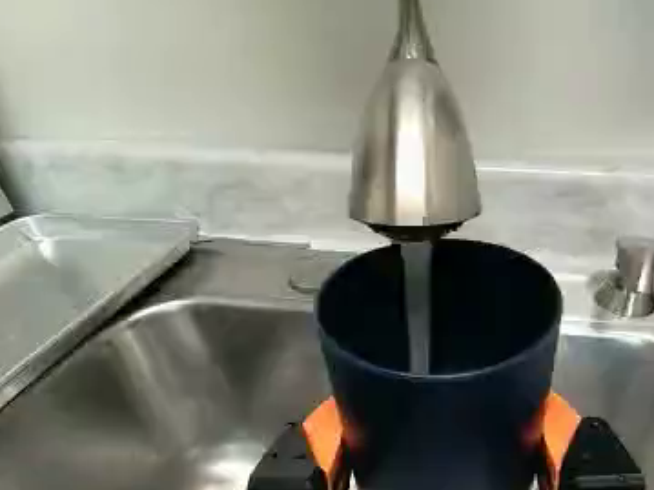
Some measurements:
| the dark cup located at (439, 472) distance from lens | 113 mm. |
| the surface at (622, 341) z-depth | 313 mm. |
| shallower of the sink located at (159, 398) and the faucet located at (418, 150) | The faucet. |
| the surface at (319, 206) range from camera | 509 mm. |
